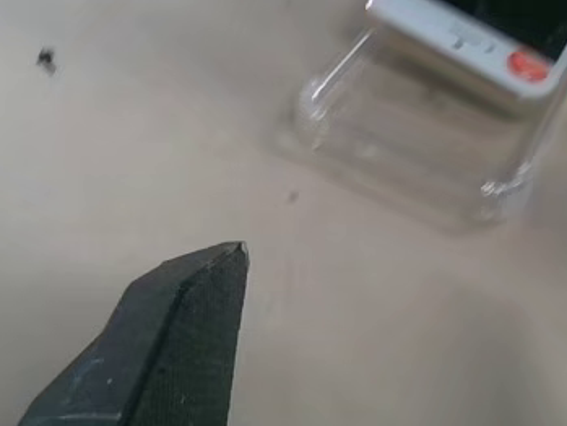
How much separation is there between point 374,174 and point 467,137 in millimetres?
30

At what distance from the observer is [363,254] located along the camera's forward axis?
0.469 ft

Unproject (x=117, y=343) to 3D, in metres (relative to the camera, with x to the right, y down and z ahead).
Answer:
(-0.017, 0.014, 0.070)

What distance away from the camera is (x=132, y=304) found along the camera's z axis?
7.6 centimetres

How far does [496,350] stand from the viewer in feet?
0.401

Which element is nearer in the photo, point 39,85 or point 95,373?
point 95,373

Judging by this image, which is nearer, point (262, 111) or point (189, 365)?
point (189, 365)

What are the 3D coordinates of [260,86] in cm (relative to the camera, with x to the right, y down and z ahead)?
(-0.6, -3.4, 17.6)

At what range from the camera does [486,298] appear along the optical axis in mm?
133

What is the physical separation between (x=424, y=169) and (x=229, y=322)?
0.278ft

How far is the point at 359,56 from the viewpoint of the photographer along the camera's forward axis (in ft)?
0.612

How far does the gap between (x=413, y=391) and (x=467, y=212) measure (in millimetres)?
52

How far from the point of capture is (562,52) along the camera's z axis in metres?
0.170

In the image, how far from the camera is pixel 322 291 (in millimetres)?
136

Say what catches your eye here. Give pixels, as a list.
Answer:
- clear plastic phone case [403,143]

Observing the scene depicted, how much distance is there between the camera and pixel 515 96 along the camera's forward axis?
0.164 meters

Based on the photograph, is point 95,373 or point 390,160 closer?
point 95,373
